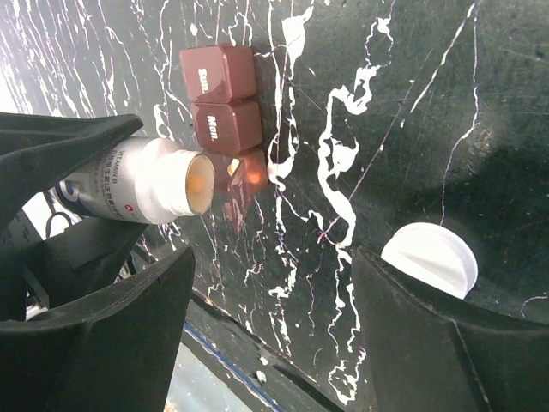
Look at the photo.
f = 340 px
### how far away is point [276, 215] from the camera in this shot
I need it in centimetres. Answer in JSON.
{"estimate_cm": 22.4}

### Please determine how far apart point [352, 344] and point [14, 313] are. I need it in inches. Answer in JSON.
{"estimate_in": 7.4}

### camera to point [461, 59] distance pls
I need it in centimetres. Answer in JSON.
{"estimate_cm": 11.7}

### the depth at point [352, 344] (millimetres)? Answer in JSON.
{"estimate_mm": 224}

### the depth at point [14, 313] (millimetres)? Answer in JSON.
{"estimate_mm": 147}

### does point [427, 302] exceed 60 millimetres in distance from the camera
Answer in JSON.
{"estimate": true}

